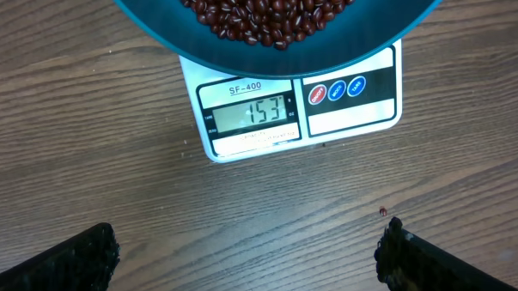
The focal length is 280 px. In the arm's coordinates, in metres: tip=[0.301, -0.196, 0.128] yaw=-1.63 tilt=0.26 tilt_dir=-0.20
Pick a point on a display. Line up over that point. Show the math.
Display: pixel (263, 111)
Where the gripper would land: (246, 153)
Error right in the image ≈ 0.012 m
Error up in the image ≈ 0.033 m
Image right, in the arm's axes = (cos(yaw), sin(yaw)) = (cos(-1.63), sin(-1.63)) = (-0.059, -0.998)
Image up, in the arm's axes = (-sin(yaw), cos(yaw)) = (0.998, -0.059)
Move = error right × image right + error up × image up = 0.012 × (-0.059, -0.998) + 0.033 × (0.998, -0.059) = (0.032, -0.014) m
Target = tip + move = (0.301, -0.196) + (0.032, -0.014) = (0.333, -0.210) m
Length of the move = √(0.032² + (-0.014)²) = 0.035 m
Lined up before moving (within 0.02 m)? 0.035 ≥ 0.02, so no
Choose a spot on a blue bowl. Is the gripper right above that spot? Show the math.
Blue bowl: pixel (391, 8)
Where the gripper would land: (246, 153)
Error right in the image ≈ 0.070 m
Error up in the image ≈ 0.089 m
Image right, in the arm's axes = (cos(yaw), sin(yaw)) = (cos(-1.63), sin(-1.63)) = (-0.059, -0.998)
Image up, in the arm's axes = (-sin(yaw), cos(yaw)) = (0.998, -0.059)
Move = error right × image right + error up × image up = 0.070 × (-0.059, -0.998) + 0.089 × (0.998, -0.059) = (0.085, -0.075) m
Target = tip + move = (0.301, -0.196) + (0.085, -0.075) = (0.386, -0.271) m
Length of the move = √(0.085² + (-0.075)²) = 0.113 m
Lined up (within 0.02 m)? 0.113 ≥ 0.02, so no
